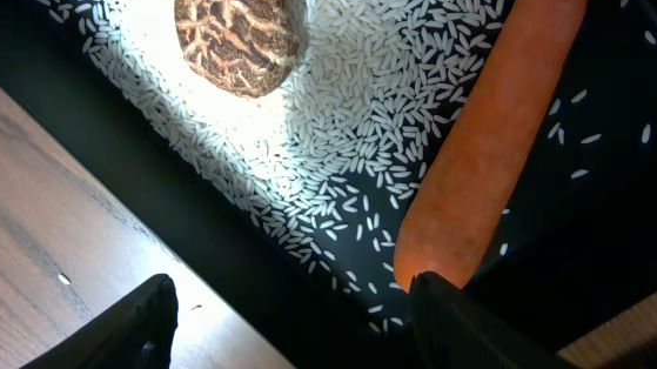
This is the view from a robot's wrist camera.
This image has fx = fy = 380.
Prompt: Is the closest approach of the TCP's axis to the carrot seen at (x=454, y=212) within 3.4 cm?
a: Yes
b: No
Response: b

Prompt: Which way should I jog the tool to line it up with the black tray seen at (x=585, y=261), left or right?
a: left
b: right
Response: b

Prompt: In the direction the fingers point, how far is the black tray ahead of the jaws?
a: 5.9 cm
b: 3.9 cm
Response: b

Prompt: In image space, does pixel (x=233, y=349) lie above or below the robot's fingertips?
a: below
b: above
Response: a

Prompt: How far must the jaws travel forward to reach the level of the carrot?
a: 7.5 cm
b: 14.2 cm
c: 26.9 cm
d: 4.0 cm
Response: d

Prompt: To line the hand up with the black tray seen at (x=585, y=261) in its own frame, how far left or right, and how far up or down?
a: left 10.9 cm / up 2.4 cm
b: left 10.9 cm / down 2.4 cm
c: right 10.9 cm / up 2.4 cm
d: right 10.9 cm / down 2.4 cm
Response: d

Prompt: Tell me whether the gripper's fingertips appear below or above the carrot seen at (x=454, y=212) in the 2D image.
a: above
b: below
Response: b

